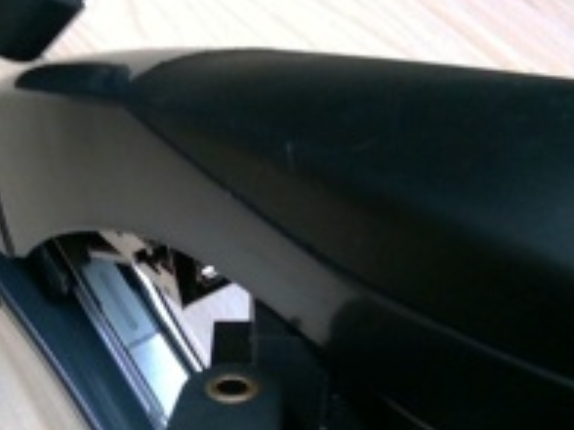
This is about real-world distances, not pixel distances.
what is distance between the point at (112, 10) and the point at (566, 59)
10.1 in

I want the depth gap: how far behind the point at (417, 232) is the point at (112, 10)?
10.2 in

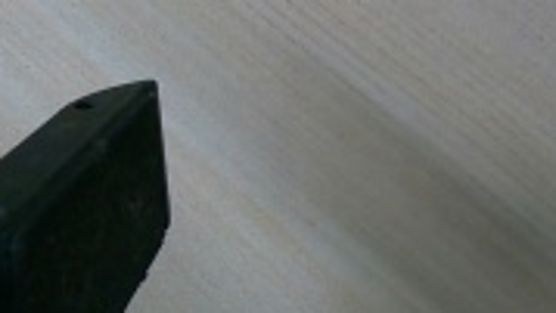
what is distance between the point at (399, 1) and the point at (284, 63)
1.1 in

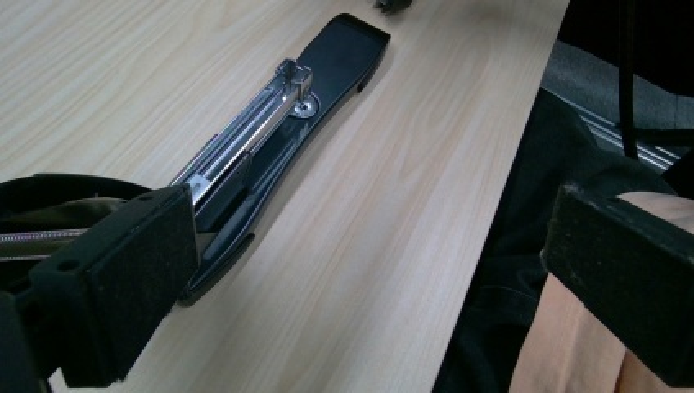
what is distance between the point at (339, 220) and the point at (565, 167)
7.7 in

